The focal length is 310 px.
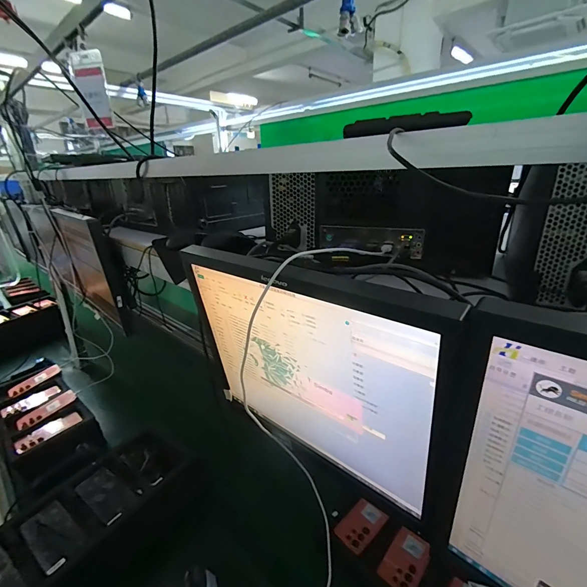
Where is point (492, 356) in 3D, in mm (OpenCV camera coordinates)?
(144, 46, 228)

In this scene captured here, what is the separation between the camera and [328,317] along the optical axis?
1.030 ft

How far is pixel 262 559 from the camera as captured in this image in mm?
764

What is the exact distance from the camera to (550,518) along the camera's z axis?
24.3 centimetres

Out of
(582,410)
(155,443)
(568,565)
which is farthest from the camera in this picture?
(155,443)

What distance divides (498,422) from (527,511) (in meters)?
0.083

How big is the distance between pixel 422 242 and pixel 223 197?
1.762 ft

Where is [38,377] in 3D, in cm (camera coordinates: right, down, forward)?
(-96.9, 32.1, 119.4)

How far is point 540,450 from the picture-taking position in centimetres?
23.0

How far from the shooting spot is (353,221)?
1.610 ft

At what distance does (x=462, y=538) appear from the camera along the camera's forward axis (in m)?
0.316

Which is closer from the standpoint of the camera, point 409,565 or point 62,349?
point 409,565

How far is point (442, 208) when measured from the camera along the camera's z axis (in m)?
0.436

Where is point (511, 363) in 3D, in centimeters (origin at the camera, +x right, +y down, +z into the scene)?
(15.3, 4.9, 22.0)

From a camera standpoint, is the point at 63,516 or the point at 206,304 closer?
the point at 206,304

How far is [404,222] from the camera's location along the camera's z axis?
1.526 feet

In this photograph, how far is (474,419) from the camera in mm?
257

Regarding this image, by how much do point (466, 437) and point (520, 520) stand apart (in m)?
0.078

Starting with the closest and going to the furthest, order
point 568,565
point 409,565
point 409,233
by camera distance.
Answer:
point 568,565
point 409,233
point 409,565

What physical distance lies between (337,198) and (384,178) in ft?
0.241

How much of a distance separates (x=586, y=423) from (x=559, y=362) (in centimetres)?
4.5

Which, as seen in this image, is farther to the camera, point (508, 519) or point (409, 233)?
point (409, 233)

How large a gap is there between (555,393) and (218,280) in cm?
35.6
